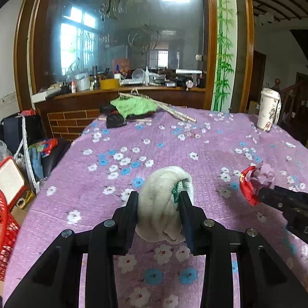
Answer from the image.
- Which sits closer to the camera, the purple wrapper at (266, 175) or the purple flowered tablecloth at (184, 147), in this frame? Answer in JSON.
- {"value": "purple wrapper"}
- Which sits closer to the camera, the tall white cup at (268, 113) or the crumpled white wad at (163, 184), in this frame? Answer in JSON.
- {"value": "crumpled white wad"}
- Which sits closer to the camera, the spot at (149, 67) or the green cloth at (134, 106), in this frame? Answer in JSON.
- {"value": "green cloth at (134, 106)"}
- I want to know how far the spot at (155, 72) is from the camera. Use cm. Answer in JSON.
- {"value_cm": 80}
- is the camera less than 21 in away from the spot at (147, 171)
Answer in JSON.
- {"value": true}
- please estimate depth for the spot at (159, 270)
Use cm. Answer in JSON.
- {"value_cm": 13}
